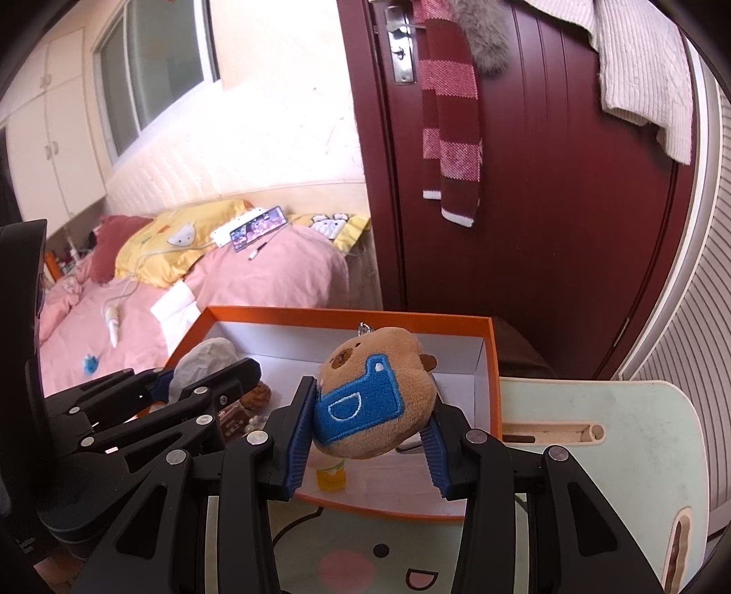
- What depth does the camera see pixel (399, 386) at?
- 8.9 cm
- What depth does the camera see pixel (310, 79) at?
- 47.4 cm
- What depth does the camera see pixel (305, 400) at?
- 9.9 cm
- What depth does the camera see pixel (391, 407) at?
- 8.5 cm
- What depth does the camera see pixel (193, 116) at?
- 62.9 cm
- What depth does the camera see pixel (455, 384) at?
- 20.9 cm
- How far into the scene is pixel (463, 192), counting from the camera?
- 45.3 cm
